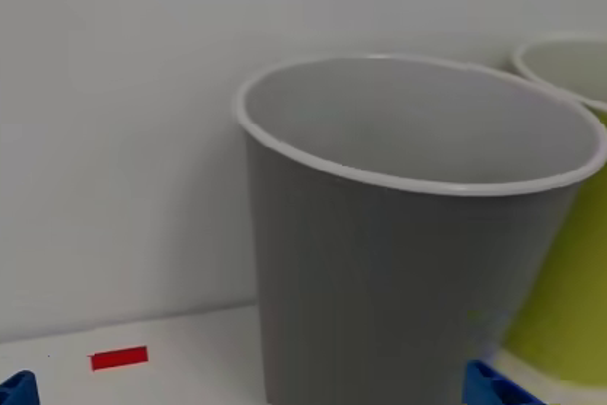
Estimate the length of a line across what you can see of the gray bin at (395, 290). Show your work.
True size ≈ 17.1 cm
Opposite edges: (256, 271), (551, 239)
Size in the image = √((551 - 256)² + (271 - 239)²) = 297 px
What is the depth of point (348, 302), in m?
0.312
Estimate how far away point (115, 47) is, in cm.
38.8
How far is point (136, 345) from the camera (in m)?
0.482
